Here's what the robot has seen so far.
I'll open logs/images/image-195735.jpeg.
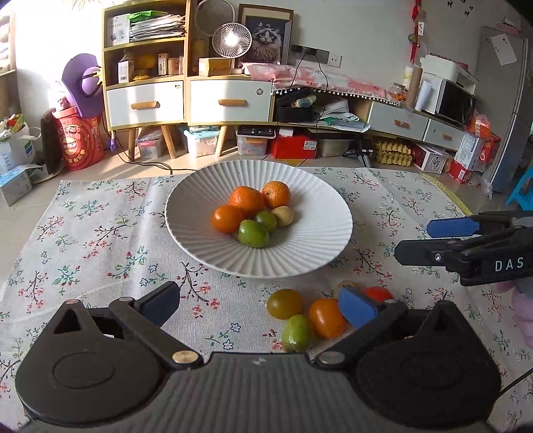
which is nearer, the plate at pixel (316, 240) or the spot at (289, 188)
plate at pixel (316, 240)
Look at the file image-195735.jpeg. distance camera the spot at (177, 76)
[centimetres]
87.0
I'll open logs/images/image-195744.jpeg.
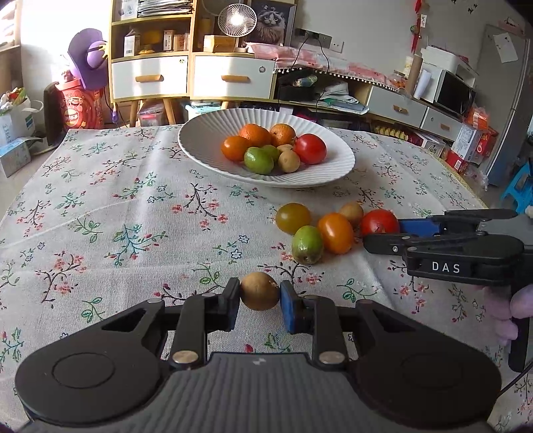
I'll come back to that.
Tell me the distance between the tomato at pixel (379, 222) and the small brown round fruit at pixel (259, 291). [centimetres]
13.6
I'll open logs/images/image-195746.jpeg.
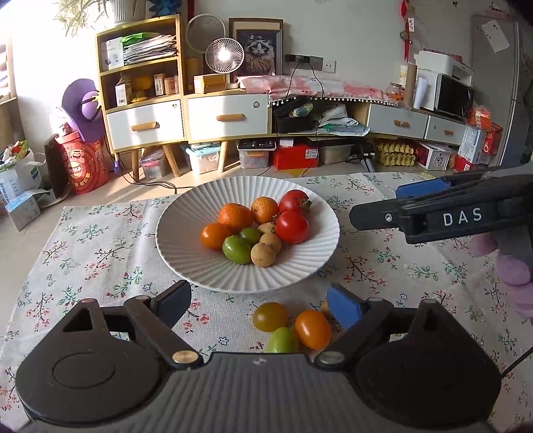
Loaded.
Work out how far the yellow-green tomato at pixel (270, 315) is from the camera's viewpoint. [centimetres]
20.7
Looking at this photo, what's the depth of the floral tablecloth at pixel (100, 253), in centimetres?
28.6
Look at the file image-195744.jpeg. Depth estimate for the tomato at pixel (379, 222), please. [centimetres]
20.8
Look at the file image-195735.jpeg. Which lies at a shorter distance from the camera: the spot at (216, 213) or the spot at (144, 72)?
spot at (216, 213)
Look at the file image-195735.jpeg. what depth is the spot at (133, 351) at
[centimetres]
5.7
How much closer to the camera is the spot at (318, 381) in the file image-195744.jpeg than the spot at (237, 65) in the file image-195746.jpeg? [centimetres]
93.6
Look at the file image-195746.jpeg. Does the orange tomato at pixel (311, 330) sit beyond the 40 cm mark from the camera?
no
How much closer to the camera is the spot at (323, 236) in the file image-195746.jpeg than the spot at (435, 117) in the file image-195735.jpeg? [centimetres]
89.4
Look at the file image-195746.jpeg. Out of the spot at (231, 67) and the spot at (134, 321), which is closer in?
spot at (134, 321)
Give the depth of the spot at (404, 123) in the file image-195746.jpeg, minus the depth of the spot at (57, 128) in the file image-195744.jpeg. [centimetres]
25.8
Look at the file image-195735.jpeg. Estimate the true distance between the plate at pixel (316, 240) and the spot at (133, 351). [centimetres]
22.8
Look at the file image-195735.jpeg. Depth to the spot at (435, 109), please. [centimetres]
110.0
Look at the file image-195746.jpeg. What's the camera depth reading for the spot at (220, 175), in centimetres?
119.3
